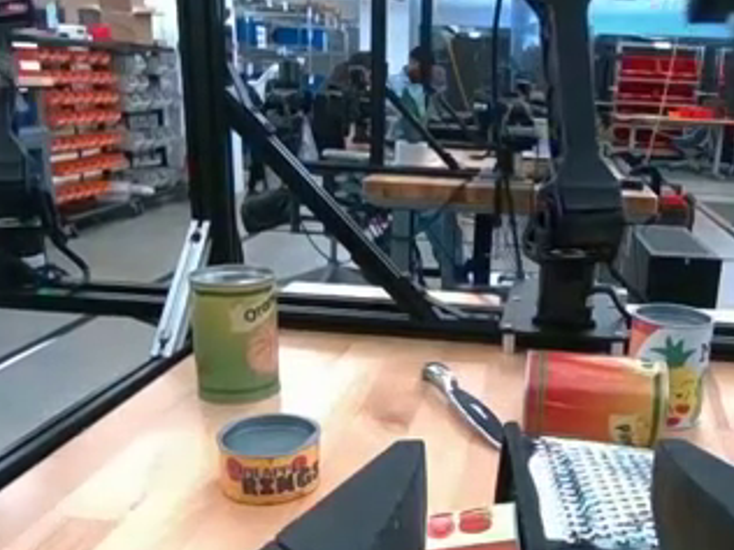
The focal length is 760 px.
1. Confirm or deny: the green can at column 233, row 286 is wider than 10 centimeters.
no
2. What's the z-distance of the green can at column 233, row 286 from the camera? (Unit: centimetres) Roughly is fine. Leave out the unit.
57
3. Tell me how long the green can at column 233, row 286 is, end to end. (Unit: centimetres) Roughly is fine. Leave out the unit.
11
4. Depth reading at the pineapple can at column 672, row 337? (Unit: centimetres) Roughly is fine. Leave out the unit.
58
